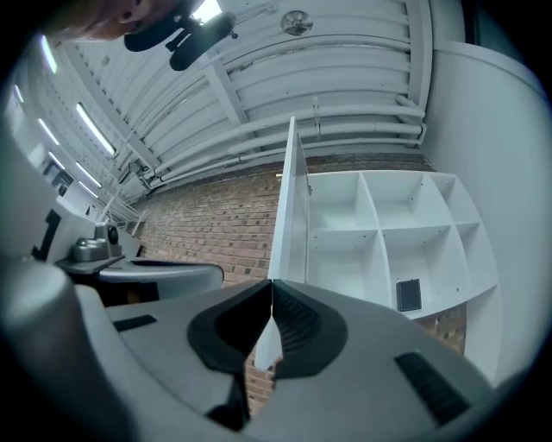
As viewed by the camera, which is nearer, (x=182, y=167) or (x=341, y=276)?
(x=341, y=276)

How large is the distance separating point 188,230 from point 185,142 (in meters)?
1.353

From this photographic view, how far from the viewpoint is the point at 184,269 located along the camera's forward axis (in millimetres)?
85

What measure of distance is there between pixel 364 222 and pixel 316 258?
0.964 feet

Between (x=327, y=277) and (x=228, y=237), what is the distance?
730 millimetres

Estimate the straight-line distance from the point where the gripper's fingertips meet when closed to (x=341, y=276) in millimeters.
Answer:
591

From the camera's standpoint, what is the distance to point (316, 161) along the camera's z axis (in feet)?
3.770

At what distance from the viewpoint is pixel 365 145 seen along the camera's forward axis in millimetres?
1028

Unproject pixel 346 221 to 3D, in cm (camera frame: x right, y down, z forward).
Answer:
(39.7, 2.0, 68.6)

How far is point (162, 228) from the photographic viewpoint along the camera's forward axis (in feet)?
4.345

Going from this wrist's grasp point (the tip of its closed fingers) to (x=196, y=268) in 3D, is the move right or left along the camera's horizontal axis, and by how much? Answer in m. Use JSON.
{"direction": "left", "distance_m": 0.060}

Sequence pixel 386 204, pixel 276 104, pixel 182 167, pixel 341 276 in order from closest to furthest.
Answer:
pixel 341 276 < pixel 386 204 < pixel 276 104 < pixel 182 167

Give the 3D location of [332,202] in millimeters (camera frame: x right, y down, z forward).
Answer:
(350, -96, 770)

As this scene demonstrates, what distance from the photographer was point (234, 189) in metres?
1.262

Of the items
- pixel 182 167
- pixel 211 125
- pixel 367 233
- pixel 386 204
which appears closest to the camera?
pixel 367 233

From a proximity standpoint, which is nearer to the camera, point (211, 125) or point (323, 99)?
point (323, 99)

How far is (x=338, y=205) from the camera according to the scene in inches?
29.62

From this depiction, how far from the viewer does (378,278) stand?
37.1cm

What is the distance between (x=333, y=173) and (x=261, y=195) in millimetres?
644

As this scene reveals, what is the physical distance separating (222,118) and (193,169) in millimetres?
729

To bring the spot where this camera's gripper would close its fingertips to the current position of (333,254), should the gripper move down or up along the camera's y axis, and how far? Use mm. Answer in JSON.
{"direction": "down", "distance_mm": 131}

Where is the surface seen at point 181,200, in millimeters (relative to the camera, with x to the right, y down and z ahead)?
(-1256, -227, 1503)

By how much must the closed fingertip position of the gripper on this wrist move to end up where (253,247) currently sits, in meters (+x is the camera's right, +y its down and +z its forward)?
(-0.148, 0.146, 0.751)

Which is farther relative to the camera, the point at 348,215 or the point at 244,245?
the point at 244,245

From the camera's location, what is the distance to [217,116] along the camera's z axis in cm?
121.7

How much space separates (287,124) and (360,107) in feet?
2.539

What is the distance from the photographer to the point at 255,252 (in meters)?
0.831
